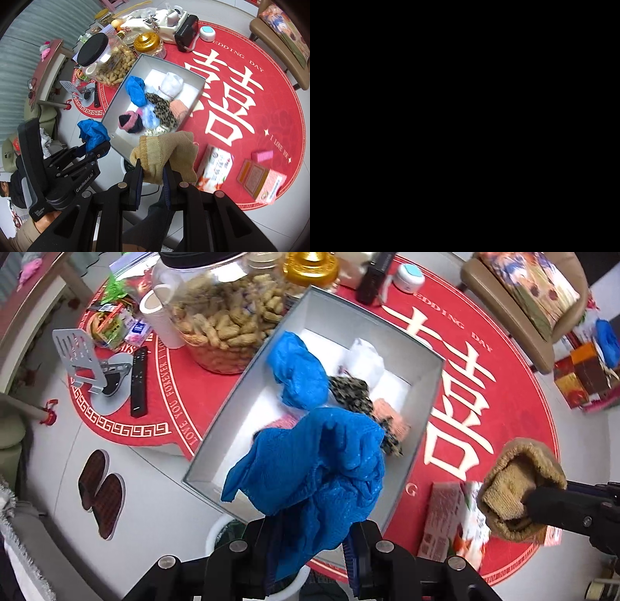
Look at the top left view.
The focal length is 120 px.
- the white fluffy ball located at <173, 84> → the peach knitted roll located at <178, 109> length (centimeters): 7.4
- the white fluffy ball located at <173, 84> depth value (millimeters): 312
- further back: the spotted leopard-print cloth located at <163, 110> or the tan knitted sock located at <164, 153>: spotted leopard-print cloth
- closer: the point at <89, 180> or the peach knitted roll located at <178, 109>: point at <89, 180>
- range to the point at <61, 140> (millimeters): 1286
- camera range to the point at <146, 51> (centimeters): 32.2
